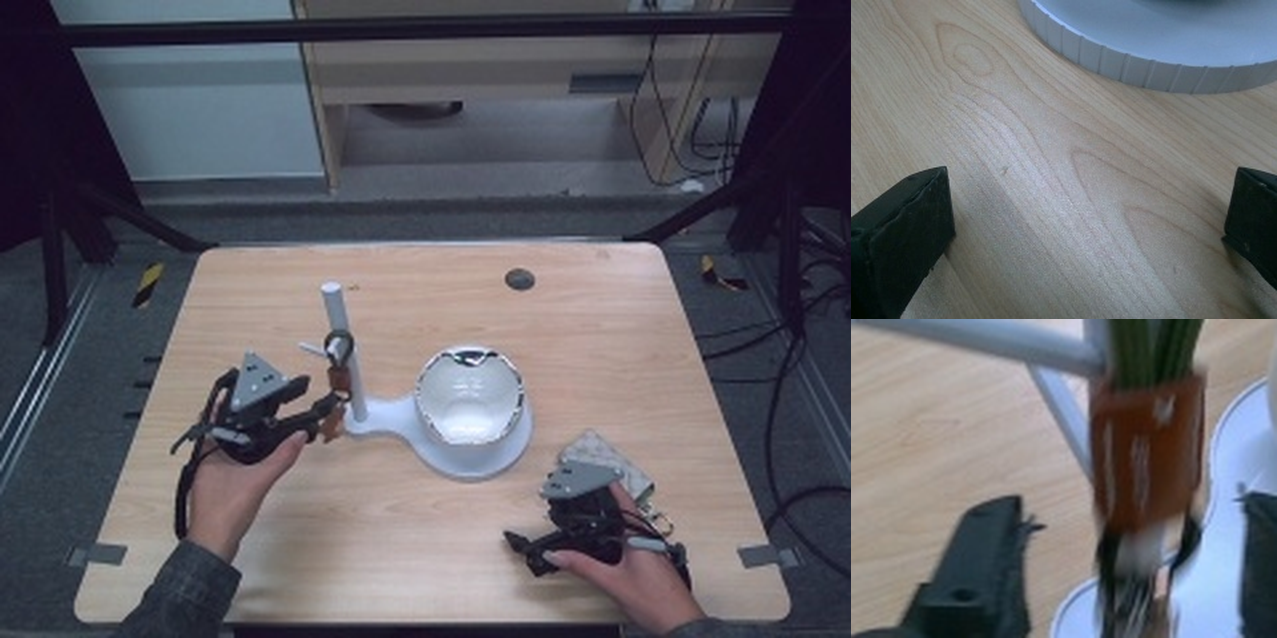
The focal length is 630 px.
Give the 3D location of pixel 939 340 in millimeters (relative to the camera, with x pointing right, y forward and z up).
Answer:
(-21, 106, 23)

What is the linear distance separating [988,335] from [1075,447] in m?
0.071

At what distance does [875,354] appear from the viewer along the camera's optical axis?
0.372m

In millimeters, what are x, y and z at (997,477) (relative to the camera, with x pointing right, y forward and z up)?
(-32, 300, 0)

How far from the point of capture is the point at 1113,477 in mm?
106

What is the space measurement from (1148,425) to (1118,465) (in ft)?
0.056

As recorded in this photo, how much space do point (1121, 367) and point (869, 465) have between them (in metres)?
0.227

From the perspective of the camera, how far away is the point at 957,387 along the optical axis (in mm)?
349

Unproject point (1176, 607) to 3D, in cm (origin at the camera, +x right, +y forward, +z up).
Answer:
(4.2, 23.3, -4.8)

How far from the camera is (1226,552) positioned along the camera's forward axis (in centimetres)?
25.1

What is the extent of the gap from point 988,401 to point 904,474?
63 millimetres

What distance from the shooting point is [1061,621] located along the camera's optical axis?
0.227 meters

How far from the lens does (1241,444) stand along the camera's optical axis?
11.50 inches

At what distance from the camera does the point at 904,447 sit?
1.038 feet

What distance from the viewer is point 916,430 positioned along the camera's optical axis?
32.5 cm

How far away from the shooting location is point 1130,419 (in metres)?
0.118
